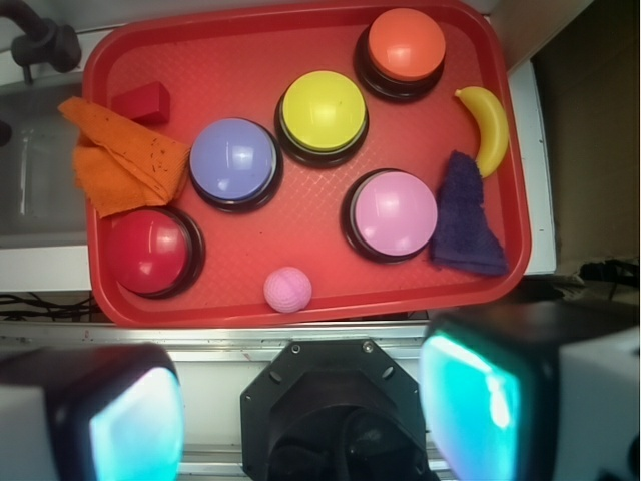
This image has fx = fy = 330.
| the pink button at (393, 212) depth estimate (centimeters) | 27.7 |
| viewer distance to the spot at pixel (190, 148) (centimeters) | 29.6 |
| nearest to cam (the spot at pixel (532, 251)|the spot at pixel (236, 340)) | spot at pixel (236, 340) |
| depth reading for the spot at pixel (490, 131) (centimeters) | 30.3 |
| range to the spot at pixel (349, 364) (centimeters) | 27.2 |
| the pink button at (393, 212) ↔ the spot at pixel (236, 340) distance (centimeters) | 17.2 |
